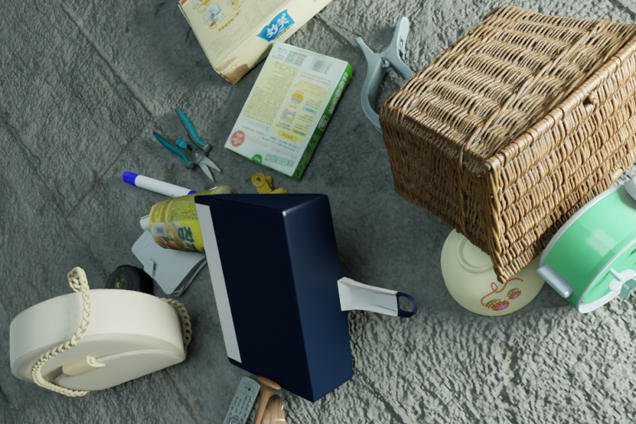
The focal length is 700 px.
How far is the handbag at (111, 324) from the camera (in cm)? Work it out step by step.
Opposite edges: (8, 331), (192, 331)
Actual size across the line of sight: about 24.4 cm
Size in pixels = 192 - 8 = 184 px
Depth = focal length * actual size / size in pixels = 700 * 24.4 / 184 = 92.8 cm
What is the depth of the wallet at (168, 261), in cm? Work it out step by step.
Opposite edges: (137, 238), (193, 280)
Actual size across the line of sight: about 10.1 cm
Size in pixels = sqrt((193 - 137)^2 + (280 - 238)^2) = 70 px
Depth = focal length * actual size / size in pixels = 700 * 10.1 / 70 = 101.0 cm
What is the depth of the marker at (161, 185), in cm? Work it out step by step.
Opposite edges: (122, 173), (193, 193)
Actual size across the line of sight: about 11.2 cm
Size in pixels = sqrt((193 - 122)^2 + (193 - 173)^2) = 74 px
Depth = focal length * actual size / size in pixels = 700 * 11.2 / 74 = 105.9 cm
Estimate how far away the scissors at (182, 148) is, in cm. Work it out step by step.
Opposite edges: (161, 133), (211, 184)
Actual size across the line of sight: about 10.8 cm
Size in pixels = sqrt((211 - 161)^2 + (184 - 133)^2) = 71 px
Depth = focal length * actual size / size in pixels = 700 * 10.8 / 71 = 106.5 cm
